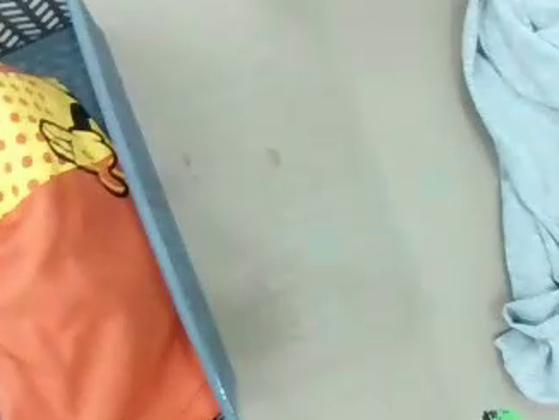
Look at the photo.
The depth of pixel (18,59) is 40.3 centimetres.
Pixel (48,28) lies at a distance from pixel (18,59) of about 3.3 centimetres.
The camera's distance to pixel (117,328) comes out to 34.0 centimetres.
Relative to the camera, pixel (48,28) sits at a depth of 39.3 centimetres.
